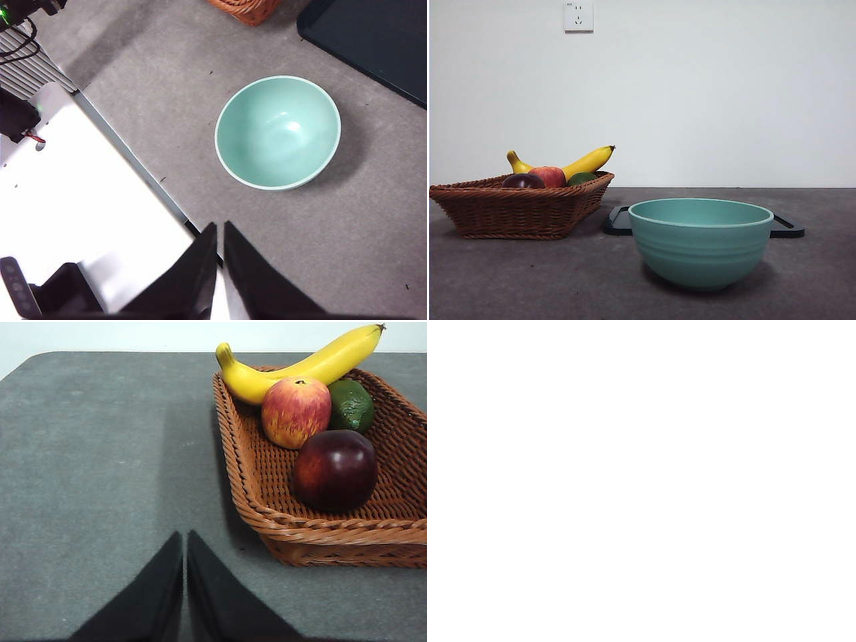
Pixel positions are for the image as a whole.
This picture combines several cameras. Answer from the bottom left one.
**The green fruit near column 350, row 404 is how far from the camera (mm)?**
364 mm

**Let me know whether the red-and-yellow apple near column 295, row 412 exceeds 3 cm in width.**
yes

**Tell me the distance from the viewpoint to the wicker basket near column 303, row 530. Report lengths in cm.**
20.6 cm

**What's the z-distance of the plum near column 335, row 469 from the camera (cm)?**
26.4 cm

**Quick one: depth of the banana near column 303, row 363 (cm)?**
40.7 cm

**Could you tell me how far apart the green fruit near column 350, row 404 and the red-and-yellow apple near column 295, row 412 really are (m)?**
0.069 m

